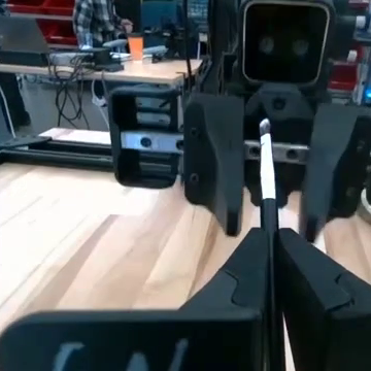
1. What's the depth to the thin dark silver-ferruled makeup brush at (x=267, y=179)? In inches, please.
4.7 inches
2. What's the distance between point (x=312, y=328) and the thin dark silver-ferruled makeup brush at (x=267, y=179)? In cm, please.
6.3 centimeters
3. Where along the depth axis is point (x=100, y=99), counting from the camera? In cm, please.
201.6 centimeters
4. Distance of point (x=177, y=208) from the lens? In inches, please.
18.3 inches
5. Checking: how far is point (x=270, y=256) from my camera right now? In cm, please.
8.9 centimeters
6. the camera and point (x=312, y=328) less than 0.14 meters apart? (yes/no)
Yes
